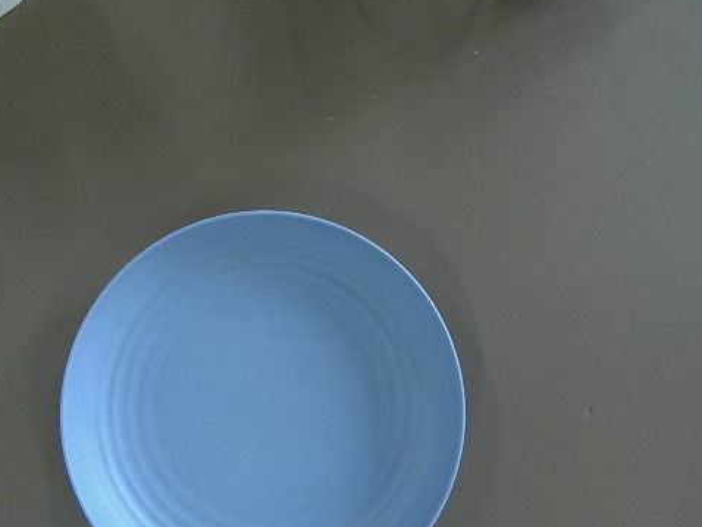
Input: What's the camera depth reading for the surface at <91, 153>?
Output: It's about 418 mm away.
Input: What's the as-the-crow-flies distance from the surface at <91, 153> to the surface at <210, 288>?
Output: About 114 mm, straight-line.
Input: Estimate the distance between the camera and the surface at <8, 483>.
Output: 394 mm or so.
Input: Along the viewing direction, how far away is the surface at <210, 288>?
Output: Approximately 406 mm.
Input: Looking at this photo, what's the depth of the surface at <646, 483>?
Output: 413 mm or so.
Input: In this picture, how far from the camera is the surface at <601, 72>?
Output: Roughly 440 mm from the viewpoint.
Input: What's the depth to the surface at <511, 263>?
Output: I'd say 425 mm.
Input: does the camera sit more than 200 mm from the surface at <411, 476>
Reply YES or NO.
Output: YES
